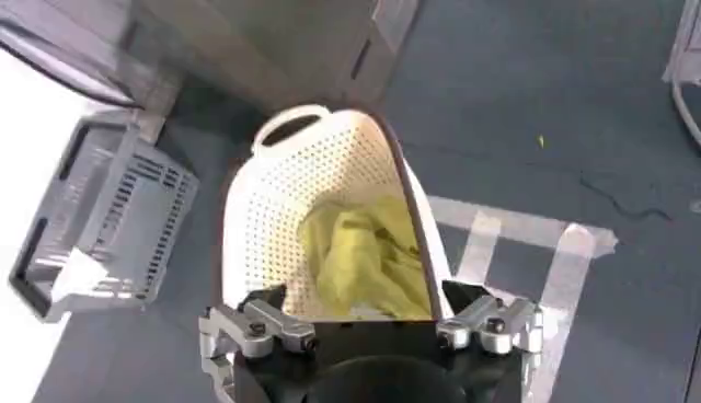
the yellow-green cloth at column 358, row 240 vs the basket at column 115, row 205 closest ... The yellow-green cloth.
the basket at column 115, row 205 - width ... 25.4 cm.
